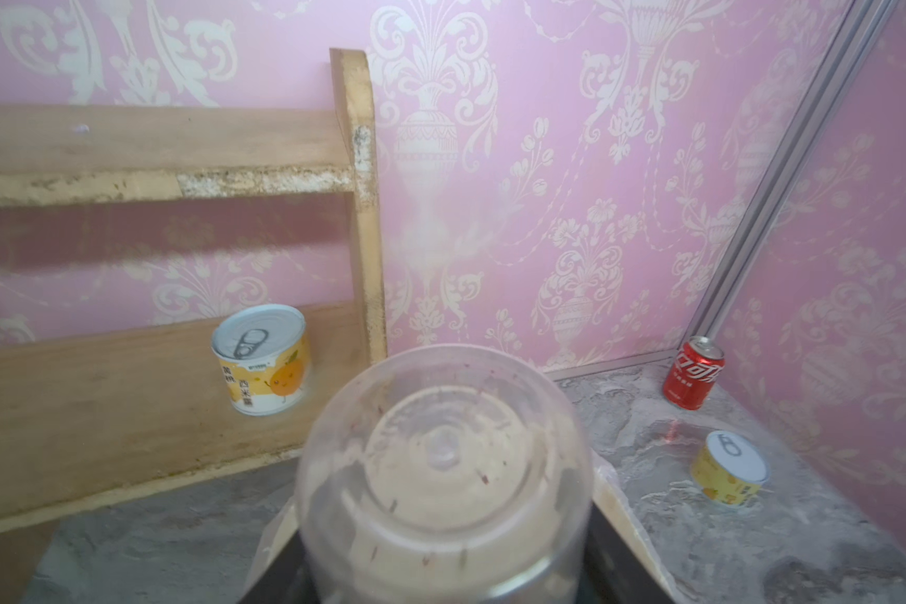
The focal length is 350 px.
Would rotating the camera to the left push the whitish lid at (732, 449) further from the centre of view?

Yes

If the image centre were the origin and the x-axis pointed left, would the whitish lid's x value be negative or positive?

Negative

